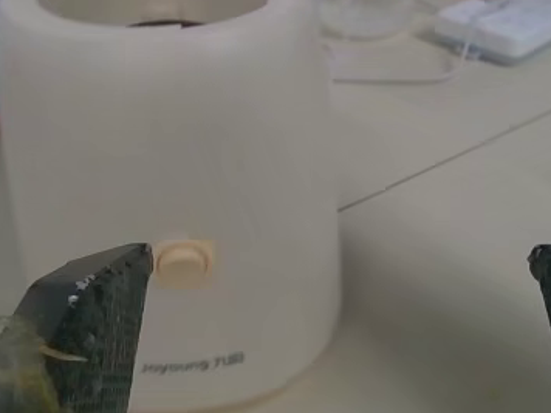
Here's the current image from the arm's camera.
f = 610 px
viewer distance to the spot at pixel (296, 158)	205 millimetres
camera range gap the spot at pixel (350, 375) over the spot at pixel (240, 221)	62 millimetres
point-to-point distance the spot at pixel (296, 158)–the spot at pixel (350, 375)	109 millimetres
closer to viewer the spot at pixel (68, 297) vs the spot at pixel (254, 71)	the spot at pixel (68, 297)
the spot at pixel (249, 181) camera depth	195 millimetres
